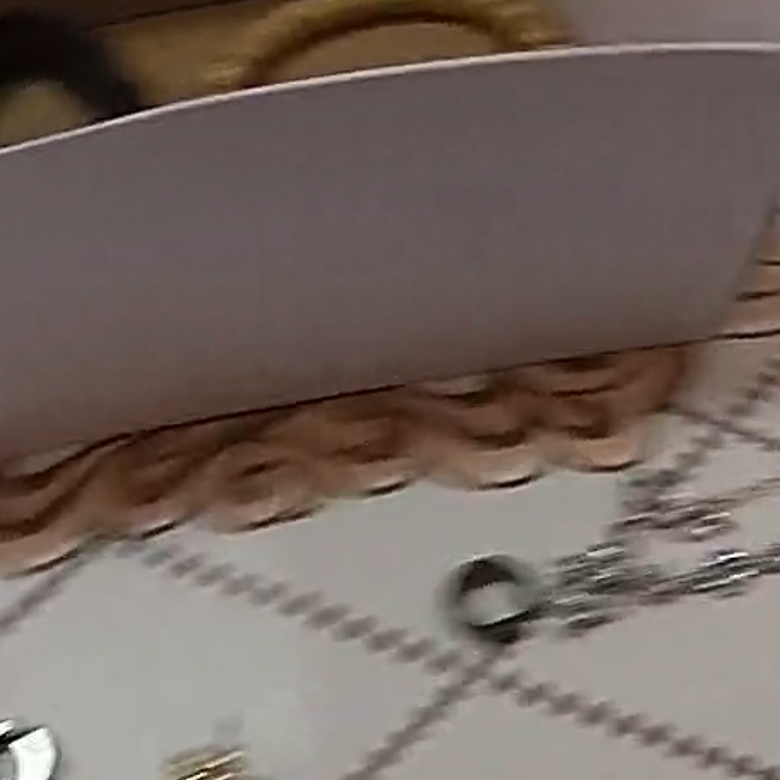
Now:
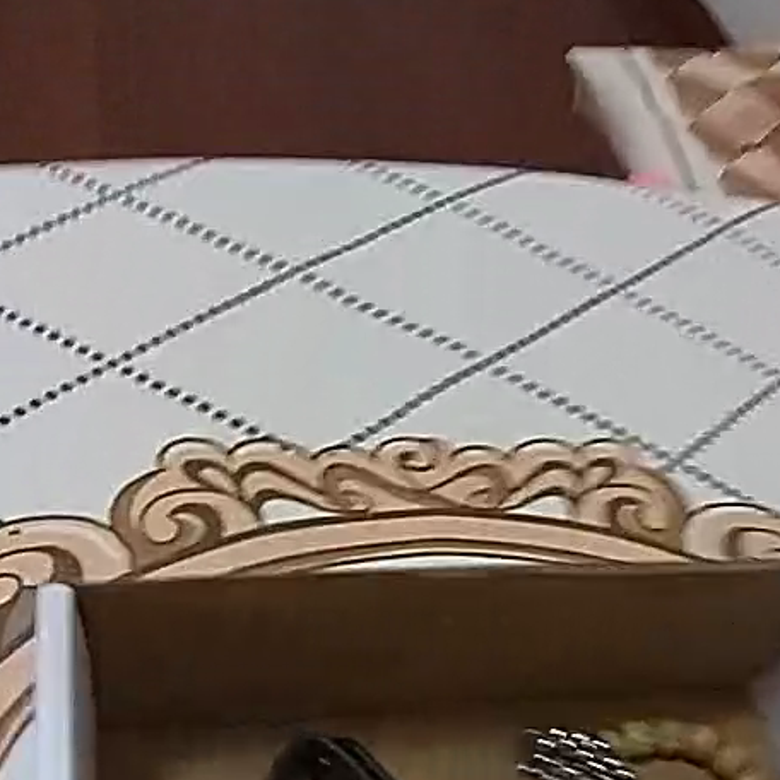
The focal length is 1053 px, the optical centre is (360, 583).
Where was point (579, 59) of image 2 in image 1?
out of view
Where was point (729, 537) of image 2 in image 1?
out of view
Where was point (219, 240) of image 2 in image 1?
out of view
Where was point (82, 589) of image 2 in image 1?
out of view
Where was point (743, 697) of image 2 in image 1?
out of view
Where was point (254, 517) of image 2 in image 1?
out of view
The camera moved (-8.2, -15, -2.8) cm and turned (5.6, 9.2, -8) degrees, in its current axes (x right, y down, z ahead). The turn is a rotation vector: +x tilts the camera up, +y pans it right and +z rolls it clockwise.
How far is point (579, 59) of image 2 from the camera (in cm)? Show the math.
Same point in image 1: out of view, so can't triangulate
Depth: about 78.4 cm
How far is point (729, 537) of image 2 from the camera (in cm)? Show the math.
Same point in image 1: out of view, so can't triangulate
Depth: about 29.2 cm
